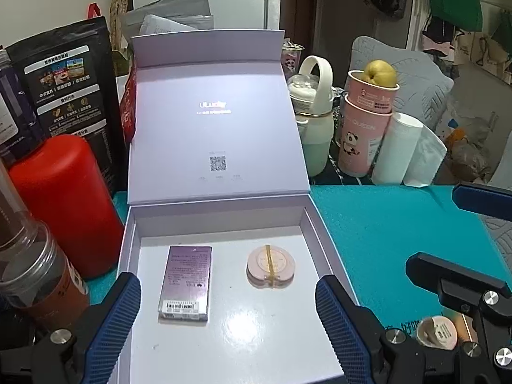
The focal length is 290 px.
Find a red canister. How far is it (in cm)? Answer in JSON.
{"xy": [58, 181], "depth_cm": 24.2}
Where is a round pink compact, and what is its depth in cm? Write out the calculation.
Pixel: (270, 263)
Endpoints: (247, 265), (295, 266)
Span in pixels = sqrt((295 - 247)^2 + (266 - 265)^2) = 48 px
Physical span ≈ 5.6 cm
Depth = focal length * physical span / span in pixels = 290 * 5.6 / 48 = 33.8 cm
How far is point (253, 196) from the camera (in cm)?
34.5
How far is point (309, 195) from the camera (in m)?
0.348
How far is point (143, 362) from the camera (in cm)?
24.5
